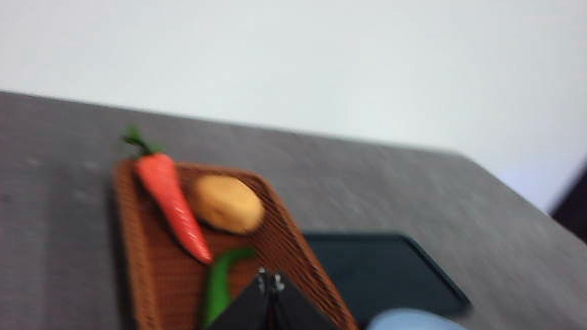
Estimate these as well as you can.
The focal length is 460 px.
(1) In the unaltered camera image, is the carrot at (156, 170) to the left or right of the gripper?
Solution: Left
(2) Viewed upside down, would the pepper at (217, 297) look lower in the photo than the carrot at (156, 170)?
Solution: No
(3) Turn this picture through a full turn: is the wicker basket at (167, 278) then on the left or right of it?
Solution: Left
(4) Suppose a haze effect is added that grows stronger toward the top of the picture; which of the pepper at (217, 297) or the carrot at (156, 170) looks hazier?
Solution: The carrot
